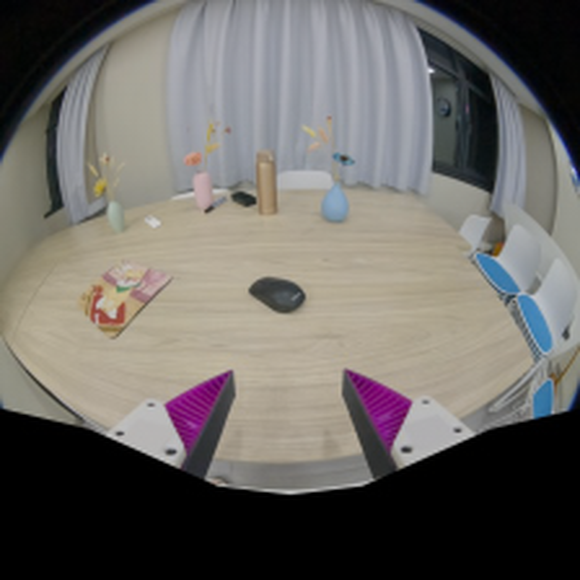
Which is further off, the spot at column 415, row 252 or the spot at column 322, row 371? -> The spot at column 415, row 252
Let me know how far beyond the spot at column 267, row 265 the spot at column 267, row 177 sits along the viewing direction. Roughly is fine. -> 138 mm
Work out how far the spot at column 304, row 120 is from the camera's viewpoint. Roughly is fine. -> 1067 mm
